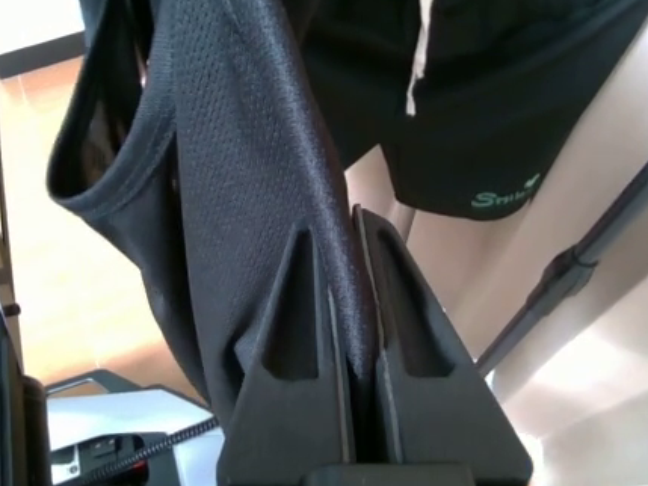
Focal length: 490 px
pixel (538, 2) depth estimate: 476 mm
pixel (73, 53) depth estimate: 1581 mm
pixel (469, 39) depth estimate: 515 mm
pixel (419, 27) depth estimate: 513 mm
